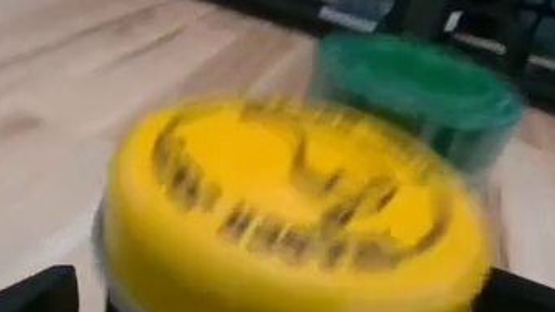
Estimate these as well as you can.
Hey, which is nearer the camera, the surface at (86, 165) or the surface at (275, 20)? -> surface at (86, 165)
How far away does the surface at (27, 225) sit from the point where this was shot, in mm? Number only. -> 209
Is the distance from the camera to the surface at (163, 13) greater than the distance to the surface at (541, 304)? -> yes
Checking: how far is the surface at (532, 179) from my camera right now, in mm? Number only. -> 380
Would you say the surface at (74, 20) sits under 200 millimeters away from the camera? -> no
